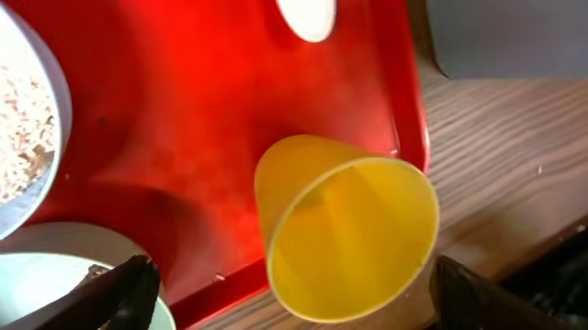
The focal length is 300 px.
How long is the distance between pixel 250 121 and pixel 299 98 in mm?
32

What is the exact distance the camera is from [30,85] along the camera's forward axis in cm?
13.1

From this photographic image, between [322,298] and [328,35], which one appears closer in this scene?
[322,298]

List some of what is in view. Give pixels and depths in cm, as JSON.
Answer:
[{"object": "yellow cup", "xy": [344, 230], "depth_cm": 17.0}]

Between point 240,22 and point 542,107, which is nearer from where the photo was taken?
point 240,22

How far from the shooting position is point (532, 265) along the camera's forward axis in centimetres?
31.0

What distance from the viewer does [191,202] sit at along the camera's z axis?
180 mm

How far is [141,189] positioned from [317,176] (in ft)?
0.37

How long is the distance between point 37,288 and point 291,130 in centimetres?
17.3

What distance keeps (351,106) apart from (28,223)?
193 mm

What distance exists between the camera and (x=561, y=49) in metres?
0.14

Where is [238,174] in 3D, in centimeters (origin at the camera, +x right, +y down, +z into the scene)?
(-3.4, 0.5, 18.3)

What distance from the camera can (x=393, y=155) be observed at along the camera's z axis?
213mm

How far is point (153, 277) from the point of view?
9.5cm

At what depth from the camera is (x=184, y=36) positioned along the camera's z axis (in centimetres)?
15.0

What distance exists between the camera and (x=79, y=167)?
0.510 ft

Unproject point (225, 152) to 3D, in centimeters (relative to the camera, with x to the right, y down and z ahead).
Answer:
(-4.1, -0.8, 17.6)

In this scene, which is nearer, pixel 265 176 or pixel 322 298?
pixel 322 298
